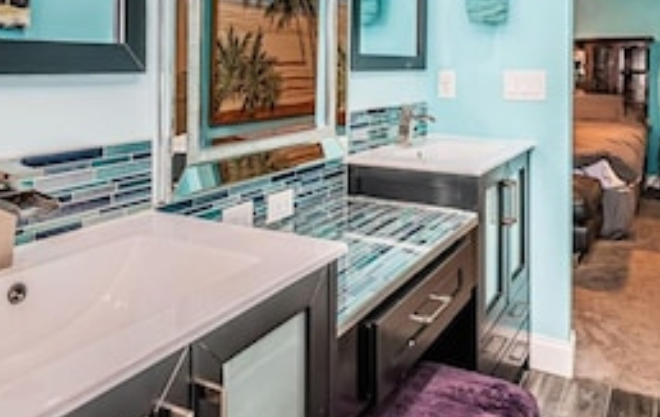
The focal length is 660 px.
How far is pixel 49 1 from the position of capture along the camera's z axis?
1.22 meters

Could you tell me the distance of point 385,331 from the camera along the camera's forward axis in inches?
60.5

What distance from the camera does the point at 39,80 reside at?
1.23 meters

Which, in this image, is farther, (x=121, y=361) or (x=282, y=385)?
(x=282, y=385)

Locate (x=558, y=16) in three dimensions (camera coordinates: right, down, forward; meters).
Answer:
(0.97, -0.82, 2.69)

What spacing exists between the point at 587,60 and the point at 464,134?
15.7ft

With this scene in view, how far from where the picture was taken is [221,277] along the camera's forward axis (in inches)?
48.8

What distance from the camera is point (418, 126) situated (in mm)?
2848

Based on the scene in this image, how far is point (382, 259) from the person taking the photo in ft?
5.48

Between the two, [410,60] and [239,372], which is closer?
[239,372]

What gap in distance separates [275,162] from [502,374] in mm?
1254

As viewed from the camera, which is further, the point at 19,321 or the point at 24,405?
the point at 19,321

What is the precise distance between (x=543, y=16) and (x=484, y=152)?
2.27 ft

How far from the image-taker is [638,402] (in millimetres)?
2698

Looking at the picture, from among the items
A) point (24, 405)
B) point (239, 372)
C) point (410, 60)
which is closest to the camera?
point (24, 405)

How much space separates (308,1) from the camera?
1998 mm

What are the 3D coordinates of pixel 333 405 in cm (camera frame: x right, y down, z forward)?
(1, 37, 138)

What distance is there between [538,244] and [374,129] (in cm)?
93

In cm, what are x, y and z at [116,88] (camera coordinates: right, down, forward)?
(-46, -26, 139)

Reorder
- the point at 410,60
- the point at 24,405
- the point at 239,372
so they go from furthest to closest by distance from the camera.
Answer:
1. the point at 410,60
2. the point at 239,372
3. the point at 24,405

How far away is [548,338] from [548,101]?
3.35 feet

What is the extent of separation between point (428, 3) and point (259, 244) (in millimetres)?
2003

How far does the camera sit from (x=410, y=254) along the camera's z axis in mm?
1706
